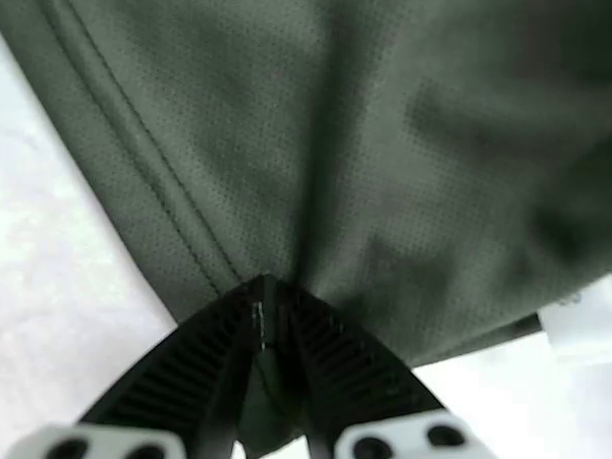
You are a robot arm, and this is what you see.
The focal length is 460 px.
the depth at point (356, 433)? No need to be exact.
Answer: I'd say 8 cm.
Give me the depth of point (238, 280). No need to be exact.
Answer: 13 cm from the camera.
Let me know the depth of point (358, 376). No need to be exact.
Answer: About 9 cm.
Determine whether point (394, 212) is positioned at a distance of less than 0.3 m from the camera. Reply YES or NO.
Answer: YES
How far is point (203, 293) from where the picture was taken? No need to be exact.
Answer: I'd estimate 13 cm.
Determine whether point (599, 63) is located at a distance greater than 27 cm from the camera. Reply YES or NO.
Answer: NO
